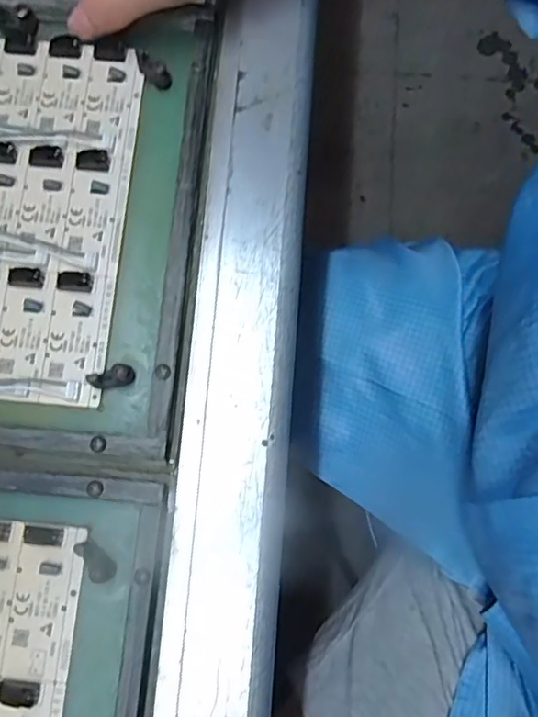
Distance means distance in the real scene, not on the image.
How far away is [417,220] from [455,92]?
0.844 feet

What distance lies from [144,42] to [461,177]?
96.2cm

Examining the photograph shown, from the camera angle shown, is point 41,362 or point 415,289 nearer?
point 41,362

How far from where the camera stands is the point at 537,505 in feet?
0.93

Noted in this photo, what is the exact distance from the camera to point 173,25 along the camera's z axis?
12.14 inches

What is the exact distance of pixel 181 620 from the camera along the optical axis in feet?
0.76

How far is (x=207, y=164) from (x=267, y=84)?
0.167 feet

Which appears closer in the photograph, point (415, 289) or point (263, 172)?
point (263, 172)

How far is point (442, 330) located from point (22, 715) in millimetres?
374

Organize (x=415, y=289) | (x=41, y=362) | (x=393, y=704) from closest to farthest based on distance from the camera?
(x=41, y=362) < (x=393, y=704) < (x=415, y=289)

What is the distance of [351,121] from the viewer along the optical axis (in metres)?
1.12

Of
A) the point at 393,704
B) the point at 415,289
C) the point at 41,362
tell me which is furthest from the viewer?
the point at 415,289

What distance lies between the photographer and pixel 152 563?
23.6 centimetres

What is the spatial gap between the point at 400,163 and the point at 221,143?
946 mm

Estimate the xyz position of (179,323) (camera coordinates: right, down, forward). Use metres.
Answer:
(-0.043, -0.015, 0.262)

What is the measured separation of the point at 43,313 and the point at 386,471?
1.003 ft

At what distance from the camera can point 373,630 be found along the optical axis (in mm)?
447

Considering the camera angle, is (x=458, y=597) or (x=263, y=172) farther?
(x=458, y=597)

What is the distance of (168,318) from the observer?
0.26 metres

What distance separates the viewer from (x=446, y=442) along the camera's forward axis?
43.5 centimetres

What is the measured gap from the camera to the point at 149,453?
0.25 m

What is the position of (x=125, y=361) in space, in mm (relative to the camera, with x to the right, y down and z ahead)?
(-70, 3, 268)

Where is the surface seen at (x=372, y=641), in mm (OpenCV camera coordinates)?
(81, 228, 441)
